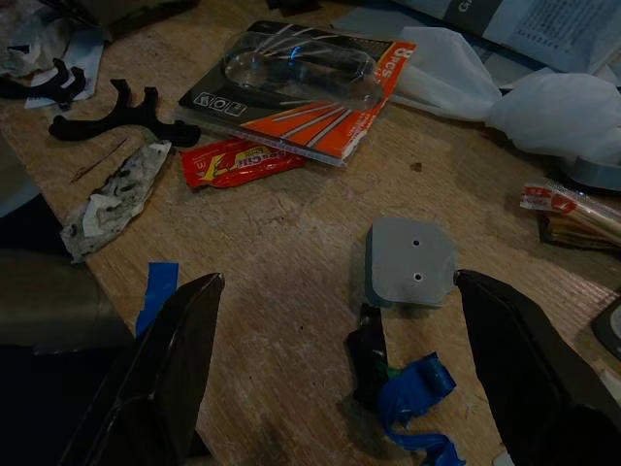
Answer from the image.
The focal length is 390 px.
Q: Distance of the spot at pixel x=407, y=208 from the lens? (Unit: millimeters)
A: 220 mm
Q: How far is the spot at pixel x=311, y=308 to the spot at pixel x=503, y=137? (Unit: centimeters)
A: 16.1 cm
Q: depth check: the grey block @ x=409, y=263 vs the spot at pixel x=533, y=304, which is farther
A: the grey block @ x=409, y=263
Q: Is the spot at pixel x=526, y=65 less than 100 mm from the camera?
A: no
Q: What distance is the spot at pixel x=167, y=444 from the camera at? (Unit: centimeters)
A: 7.0 cm
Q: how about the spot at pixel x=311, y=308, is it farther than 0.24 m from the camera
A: no
